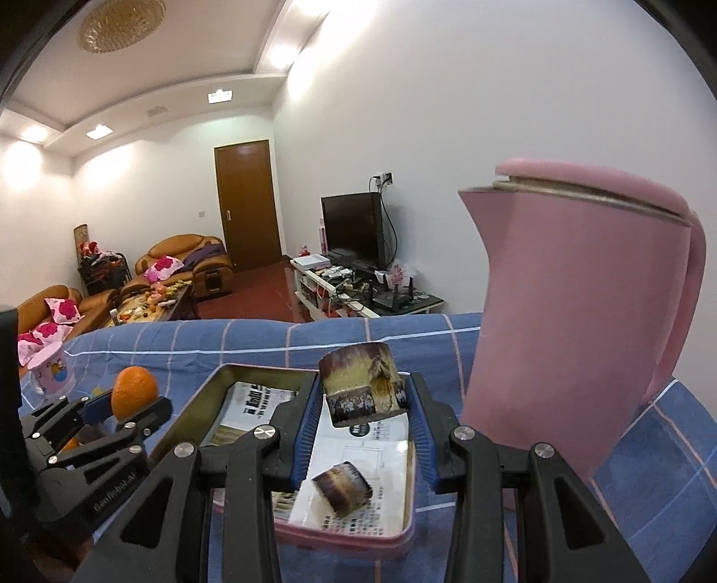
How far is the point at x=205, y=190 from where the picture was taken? The camera is 3.454 metres from the point at x=205, y=190.
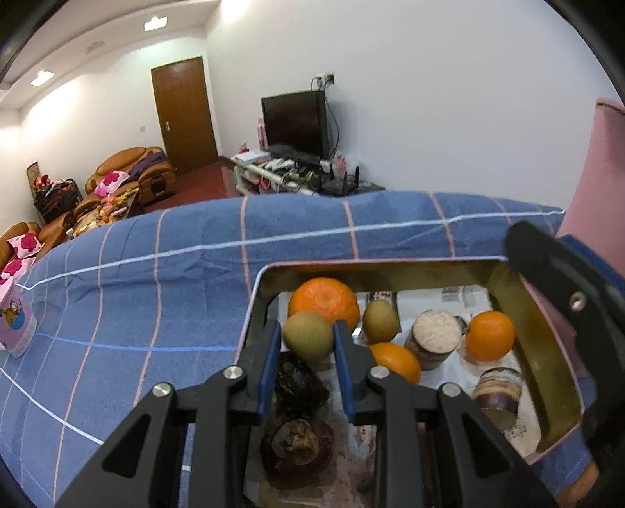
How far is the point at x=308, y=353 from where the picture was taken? The camera is 0.103 metres from the point at x=308, y=353.
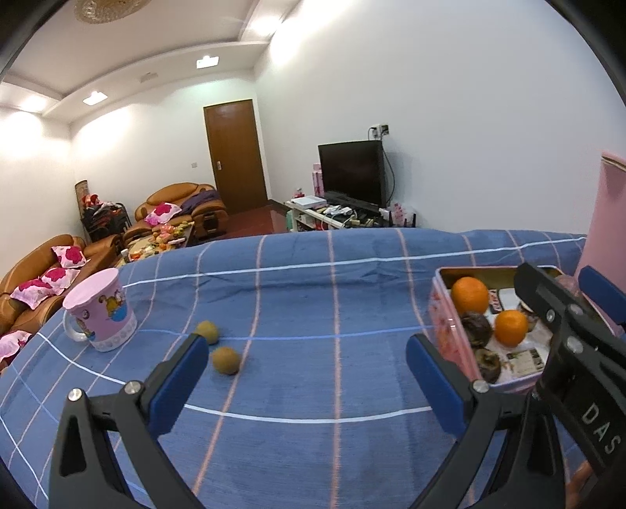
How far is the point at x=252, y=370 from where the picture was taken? The camera is 0.202 metres from the point at x=252, y=370.
